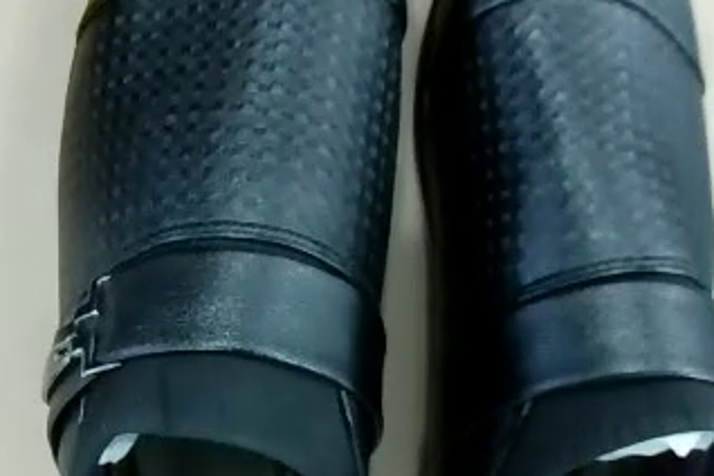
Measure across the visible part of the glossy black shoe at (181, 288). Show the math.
True span ≈ 7.2 cm
Edge pixels: (61, 282), (377, 300)
Apparent span = sqrt((377 - 61)^2 + (300 - 282)^2) = 317 px
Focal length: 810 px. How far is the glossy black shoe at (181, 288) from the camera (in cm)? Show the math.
Distance = focal length * true span / apparent span = 810 * 7.2 / 317 = 18.4 cm
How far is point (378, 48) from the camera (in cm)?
18.7
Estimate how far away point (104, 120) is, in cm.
18.3
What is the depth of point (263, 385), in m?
0.15
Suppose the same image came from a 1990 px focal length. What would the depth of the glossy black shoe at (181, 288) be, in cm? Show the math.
Distance = focal length * true span / apparent span = 1990 * 7.2 / 317 = 45.2 cm
